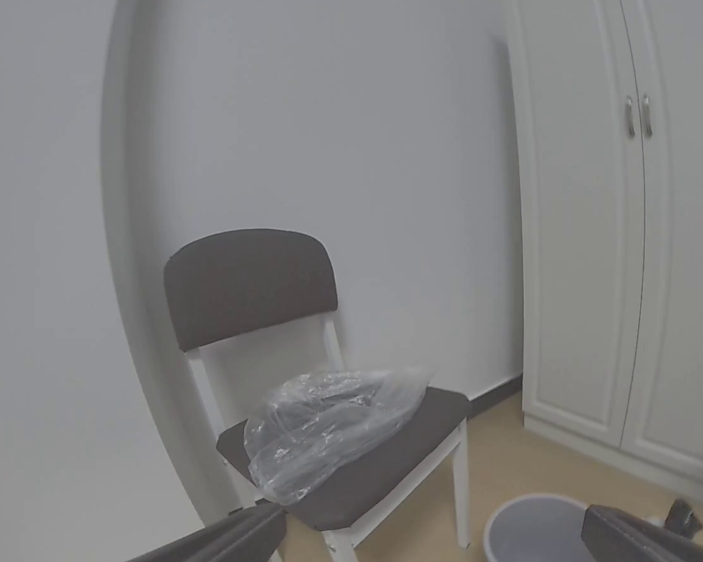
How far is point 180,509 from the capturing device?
0.493 meters

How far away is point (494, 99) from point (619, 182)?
0.691 metres

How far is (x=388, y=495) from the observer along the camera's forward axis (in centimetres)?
41.3

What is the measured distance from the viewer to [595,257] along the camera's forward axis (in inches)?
29.68

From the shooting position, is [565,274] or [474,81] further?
[474,81]

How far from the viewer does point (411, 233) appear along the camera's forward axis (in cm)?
104.1

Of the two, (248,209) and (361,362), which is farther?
(361,362)

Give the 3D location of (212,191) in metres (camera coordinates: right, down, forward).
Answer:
(-0.335, -0.219, 0.793)

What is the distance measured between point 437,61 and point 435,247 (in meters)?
0.663

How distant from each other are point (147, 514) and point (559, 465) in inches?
44.33

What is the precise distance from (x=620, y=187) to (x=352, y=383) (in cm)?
82.1

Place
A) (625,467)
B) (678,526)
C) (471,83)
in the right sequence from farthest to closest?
1. (471,83)
2. (625,467)
3. (678,526)

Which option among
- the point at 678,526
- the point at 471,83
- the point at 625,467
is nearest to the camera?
the point at 678,526

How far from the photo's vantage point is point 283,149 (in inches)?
33.81

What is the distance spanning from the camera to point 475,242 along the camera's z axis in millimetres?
1165

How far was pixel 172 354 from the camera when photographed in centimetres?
75.4

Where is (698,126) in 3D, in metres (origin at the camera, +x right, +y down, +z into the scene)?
(0.739, -0.413, 0.463)

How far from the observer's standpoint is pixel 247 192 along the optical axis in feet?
2.714

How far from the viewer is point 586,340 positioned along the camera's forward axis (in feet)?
2.605

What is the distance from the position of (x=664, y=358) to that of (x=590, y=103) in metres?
0.725

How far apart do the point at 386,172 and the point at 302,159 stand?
0.258 metres

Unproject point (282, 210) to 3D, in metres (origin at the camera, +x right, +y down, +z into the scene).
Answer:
(-0.179, -0.182, 0.869)

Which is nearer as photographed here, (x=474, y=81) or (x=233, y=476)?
(x=233, y=476)
